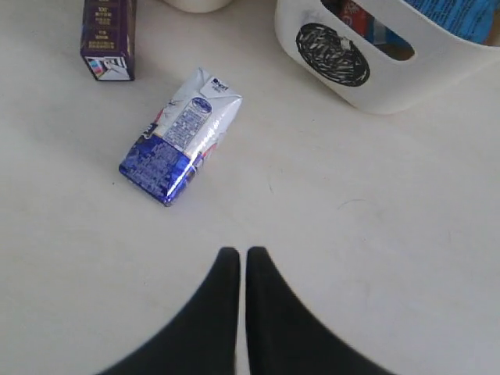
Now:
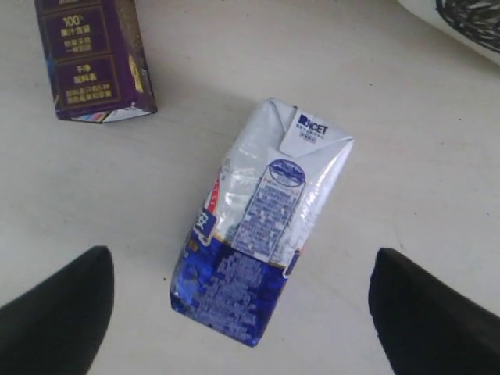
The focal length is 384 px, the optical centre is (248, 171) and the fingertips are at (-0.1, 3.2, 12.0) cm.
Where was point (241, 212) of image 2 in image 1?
[171, 121]
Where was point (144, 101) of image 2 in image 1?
[129, 63]
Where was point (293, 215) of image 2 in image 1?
[201, 128]
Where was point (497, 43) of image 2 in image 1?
[328, 72]
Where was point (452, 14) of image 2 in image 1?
[305, 54]
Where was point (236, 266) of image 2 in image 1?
[163, 150]
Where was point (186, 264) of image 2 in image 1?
[133, 150]
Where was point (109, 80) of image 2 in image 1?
[114, 40]
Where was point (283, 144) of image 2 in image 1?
[202, 89]
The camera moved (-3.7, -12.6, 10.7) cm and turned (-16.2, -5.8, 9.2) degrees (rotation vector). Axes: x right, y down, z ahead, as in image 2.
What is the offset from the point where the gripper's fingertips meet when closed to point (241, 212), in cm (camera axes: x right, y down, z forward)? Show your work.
Match in image 1: (171, 121)
Lens distortion: small
Without the rotation = (171, 121) rotated by (16.2, 5.8, -9.2) degrees = (190, 17)
Parallax in y = 17 - 212 = -195 px
Pixels from centre = 17 - 171 = -154 px
Depth = (focal length × move down - pixels from centre × move ahead) / parallax = (384 × (-12.6) - (-154) × 10.7) / (-195) = (-4838.4 - (-1647.8)) / (-195) = -3190.6 / (-195) = 16.4 cm
Right of the camera = (x - centre x) × depth / focal length = (241 - 248) × 16.4 / 384 = -0.3 cm
Down from the camera = (y - centre y) × depth / focal length = (212 - 171) × 16.4 / 384 = 1.8 cm
Offset = (right, down, depth) - fingertips = (-0.3, 1.8, 16.4) - (-0.1, 3.2, 12.0) = (-0.2, -1.4, 4.4) cm
Between the fingers? no
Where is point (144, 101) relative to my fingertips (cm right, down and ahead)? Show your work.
Match in image 1: (129, 63)
Lens distortion: small
Without the rotation = (129, 63) rotated by (16.2, 5.8, -9.2) degrees = (133, -41)
Parallax in y = -41 - 101 = -142 px
Pixels from centre = -41 - 171 = -212 px
Depth = (focal length × move down - pixels from centre × move ahead) / parallax = (384 × (-12.6) - (-212) × 10.7) / (-142) = (-4838.4 - (-2268.4)) / (-142) = -2570 / (-142) = 18.1 cm
Right of the camera = (x - centre x) × depth / focal length = (144 - 248) × 18.1 / 384 = -4.9 cm
Down from the camera = (y - centre y) × depth / focal length = (101 - 171) × 18.1 / 384 = -3.3 cm
Offset = (right, down, depth) - fingertips = (-4.9, -3.3, 18.1) - (-0.1, 3.2, 12.0) = (-4.8, -6.5, 6.1) cm
Between the fingers? no
